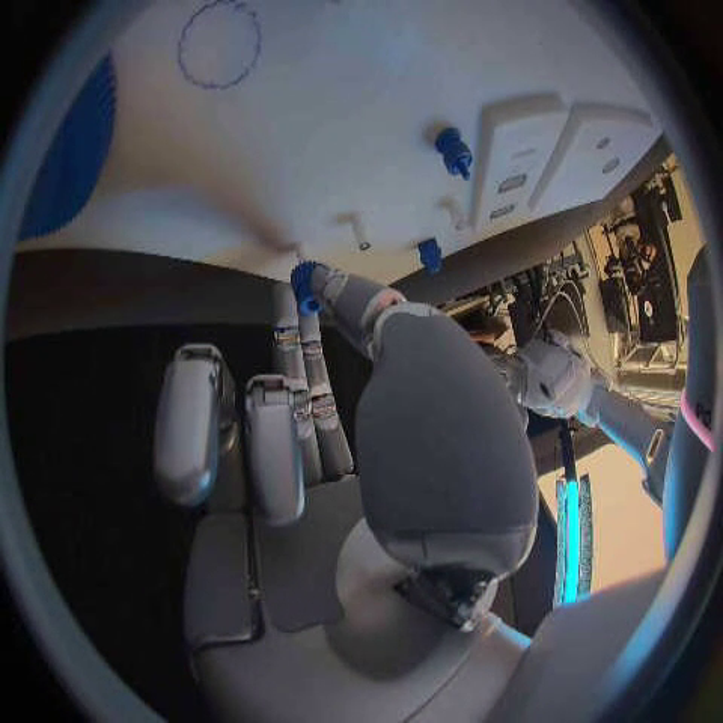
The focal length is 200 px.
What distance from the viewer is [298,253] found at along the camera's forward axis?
5.35 inches

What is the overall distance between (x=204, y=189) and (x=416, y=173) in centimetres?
11.0

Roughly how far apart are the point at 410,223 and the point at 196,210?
14.4 centimetres

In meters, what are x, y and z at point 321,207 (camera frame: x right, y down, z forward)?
(-0.020, -0.071, 0.103)

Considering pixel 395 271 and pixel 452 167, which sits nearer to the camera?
pixel 452 167

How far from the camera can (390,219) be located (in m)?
0.133

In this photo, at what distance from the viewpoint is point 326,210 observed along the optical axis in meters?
0.106

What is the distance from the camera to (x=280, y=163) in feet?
0.224

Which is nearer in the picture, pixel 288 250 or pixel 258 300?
pixel 288 250

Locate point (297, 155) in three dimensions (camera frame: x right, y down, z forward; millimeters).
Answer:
(-25, -70, 68)

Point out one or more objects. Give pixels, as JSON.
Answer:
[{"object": "board", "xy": [330, 122]}, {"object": "blue peg", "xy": [306, 282]}]

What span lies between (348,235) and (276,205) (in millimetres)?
61

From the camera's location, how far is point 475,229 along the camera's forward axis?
0.172 meters

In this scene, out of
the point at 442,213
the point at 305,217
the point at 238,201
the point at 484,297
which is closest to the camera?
the point at 238,201

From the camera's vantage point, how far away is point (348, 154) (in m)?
0.076

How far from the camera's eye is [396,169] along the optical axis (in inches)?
3.58

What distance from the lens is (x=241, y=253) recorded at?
0.110m
